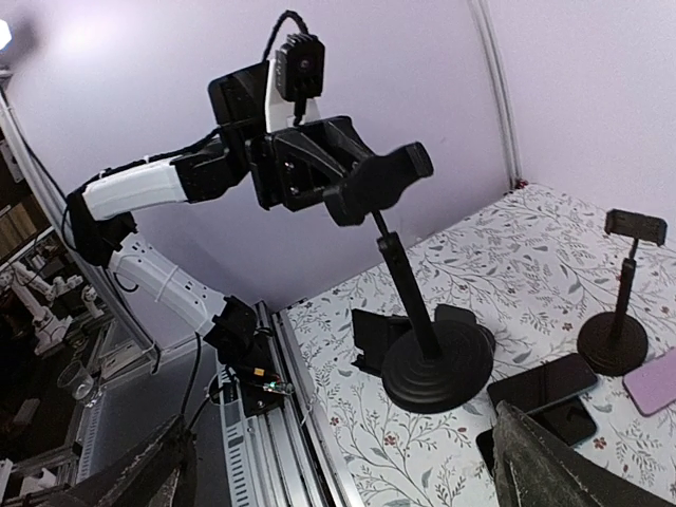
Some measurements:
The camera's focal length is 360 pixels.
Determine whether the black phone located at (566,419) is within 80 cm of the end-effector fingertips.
Yep
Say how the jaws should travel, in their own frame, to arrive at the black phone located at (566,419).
27.8 cm to the right, 24.6 cm down and 16.2 cm forward
